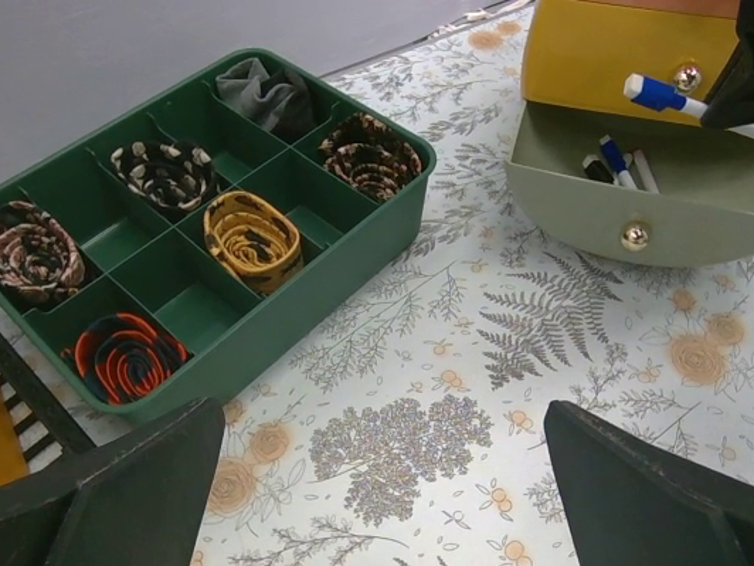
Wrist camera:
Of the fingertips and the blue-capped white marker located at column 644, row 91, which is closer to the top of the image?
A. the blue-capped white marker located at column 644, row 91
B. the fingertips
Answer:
A
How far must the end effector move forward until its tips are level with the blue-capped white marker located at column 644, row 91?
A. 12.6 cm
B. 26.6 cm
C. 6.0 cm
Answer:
B
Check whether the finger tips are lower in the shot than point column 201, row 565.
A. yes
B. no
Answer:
B
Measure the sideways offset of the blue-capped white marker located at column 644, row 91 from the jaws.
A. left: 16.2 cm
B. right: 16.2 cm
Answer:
B
